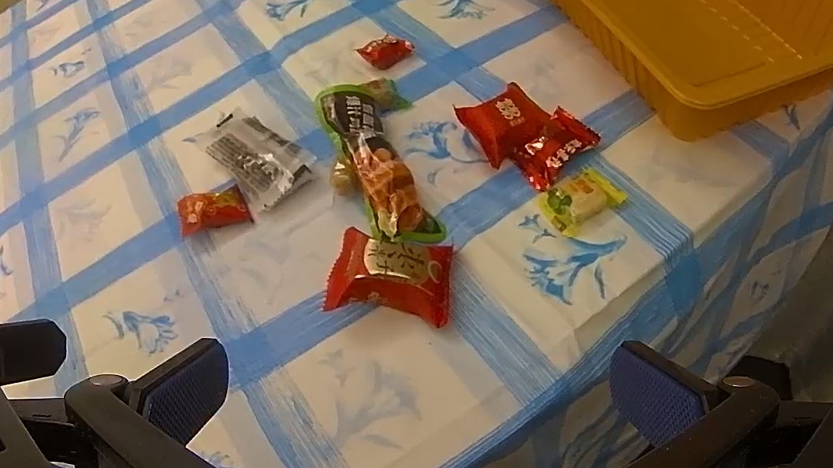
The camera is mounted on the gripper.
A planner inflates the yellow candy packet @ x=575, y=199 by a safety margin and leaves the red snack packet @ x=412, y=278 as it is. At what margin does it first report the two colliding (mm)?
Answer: ~59 millimeters
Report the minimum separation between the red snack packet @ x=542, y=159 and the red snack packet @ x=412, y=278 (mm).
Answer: ~68 millimeters
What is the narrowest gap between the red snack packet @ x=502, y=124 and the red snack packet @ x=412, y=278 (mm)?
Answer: ~62 millimeters
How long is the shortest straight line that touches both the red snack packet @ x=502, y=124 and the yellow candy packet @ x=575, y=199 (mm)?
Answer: ~30 millimeters
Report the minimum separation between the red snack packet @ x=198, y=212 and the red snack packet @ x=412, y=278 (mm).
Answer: ~81 millimeters
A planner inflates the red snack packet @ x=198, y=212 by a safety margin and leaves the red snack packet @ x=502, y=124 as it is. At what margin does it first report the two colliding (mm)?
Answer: ~141 millimeters
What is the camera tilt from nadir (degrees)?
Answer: ~36 degrees
